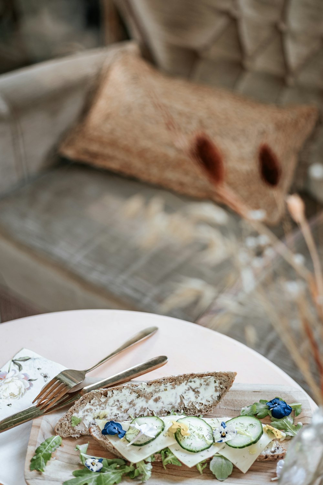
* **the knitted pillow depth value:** 5 ft.
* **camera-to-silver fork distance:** 3 ft.
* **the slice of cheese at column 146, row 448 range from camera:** 3 ft.
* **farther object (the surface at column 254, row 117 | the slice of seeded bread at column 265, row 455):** The surface at column 254, row 117.
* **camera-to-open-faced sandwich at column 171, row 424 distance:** 3 ft.
